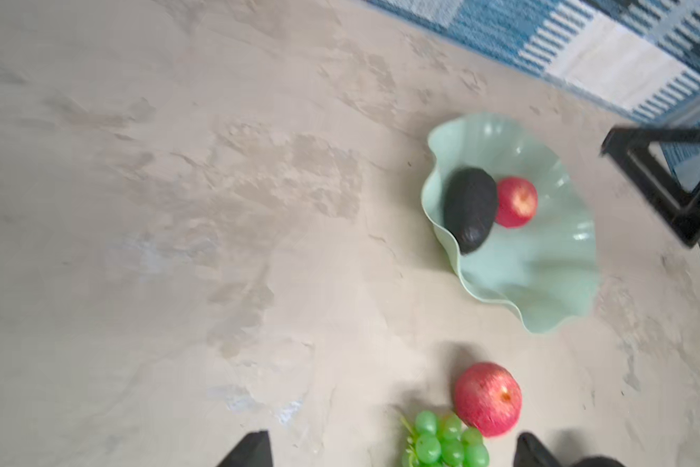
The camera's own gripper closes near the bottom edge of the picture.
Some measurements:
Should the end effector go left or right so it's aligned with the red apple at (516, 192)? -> Right.
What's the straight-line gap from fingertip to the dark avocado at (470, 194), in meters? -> Approximately 0.303 m.
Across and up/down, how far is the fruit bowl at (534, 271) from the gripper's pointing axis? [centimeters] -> Right: 17.3 cm / down: 11.9 cm.
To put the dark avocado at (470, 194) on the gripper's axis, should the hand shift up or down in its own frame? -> Down.
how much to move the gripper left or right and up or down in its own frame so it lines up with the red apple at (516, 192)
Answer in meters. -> Right: 0.145 m / down: 0.035 m.
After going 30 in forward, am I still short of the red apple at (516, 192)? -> No.
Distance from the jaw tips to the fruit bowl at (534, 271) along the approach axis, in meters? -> Approximately 0.301 m.
